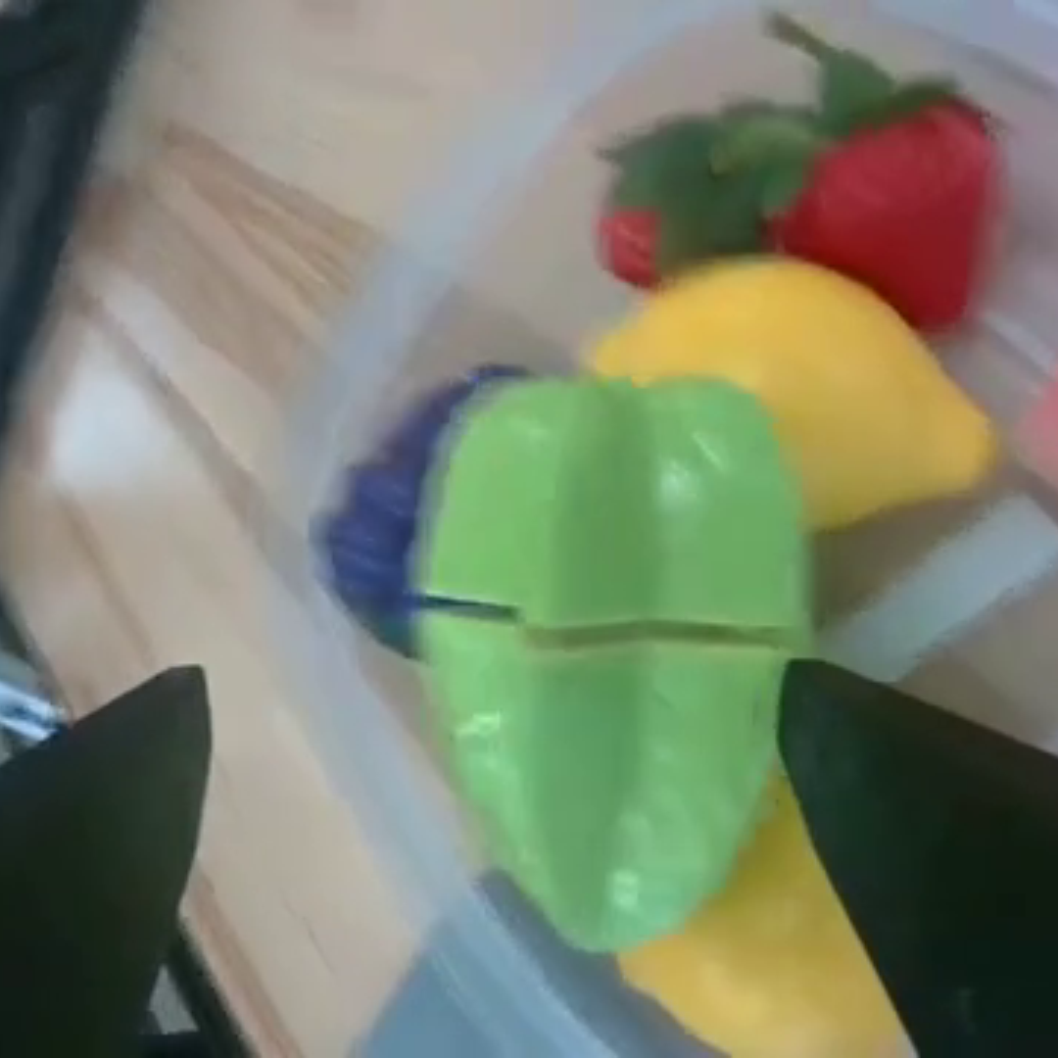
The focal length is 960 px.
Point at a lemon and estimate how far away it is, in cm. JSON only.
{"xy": [771, 324], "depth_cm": 14.1}
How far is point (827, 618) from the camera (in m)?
0.170
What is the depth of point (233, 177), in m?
0.301
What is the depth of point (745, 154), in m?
0.153
